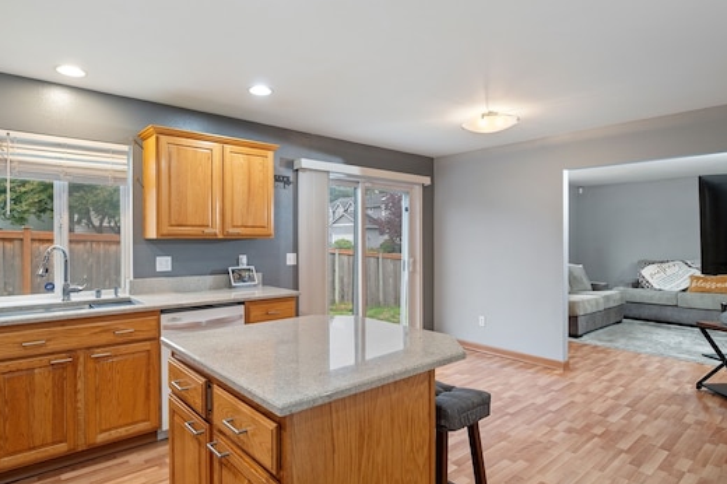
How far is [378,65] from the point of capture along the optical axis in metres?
2.59

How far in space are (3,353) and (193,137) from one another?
179cm

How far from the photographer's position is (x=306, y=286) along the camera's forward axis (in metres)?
4.13

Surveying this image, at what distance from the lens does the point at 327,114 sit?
361 centimetres

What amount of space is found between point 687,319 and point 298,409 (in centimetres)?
739

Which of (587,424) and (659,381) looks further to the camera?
(659,381)

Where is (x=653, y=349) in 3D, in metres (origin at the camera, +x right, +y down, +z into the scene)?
(3.48, 1.28, 5.43)

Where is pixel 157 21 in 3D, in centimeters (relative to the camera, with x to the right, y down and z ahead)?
(-102, -109, 200)

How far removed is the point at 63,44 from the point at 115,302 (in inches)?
64.9

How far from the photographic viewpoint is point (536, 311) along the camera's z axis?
15.4 ft

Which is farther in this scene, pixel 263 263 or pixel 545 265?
pixel 545 265

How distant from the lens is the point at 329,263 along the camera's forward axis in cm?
452

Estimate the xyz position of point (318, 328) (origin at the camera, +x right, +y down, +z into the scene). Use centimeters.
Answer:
(-23, 42, 208)

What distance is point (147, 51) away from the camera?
2.31 metres

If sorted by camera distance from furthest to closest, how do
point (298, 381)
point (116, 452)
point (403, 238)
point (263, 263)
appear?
point (403, 238)
point (263, 263)
point (116, 452)
point (298, 381)

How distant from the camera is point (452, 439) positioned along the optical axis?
301 cm

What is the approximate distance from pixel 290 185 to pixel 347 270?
4.17ft

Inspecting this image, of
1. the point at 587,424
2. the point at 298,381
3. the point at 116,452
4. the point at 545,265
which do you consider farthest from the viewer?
the point at 545,265

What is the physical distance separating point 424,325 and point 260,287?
253 cm

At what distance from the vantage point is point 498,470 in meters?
2.62

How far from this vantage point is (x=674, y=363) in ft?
15.9

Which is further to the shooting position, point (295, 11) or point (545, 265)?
point (545, 265)

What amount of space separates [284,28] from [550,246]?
3.56 metres
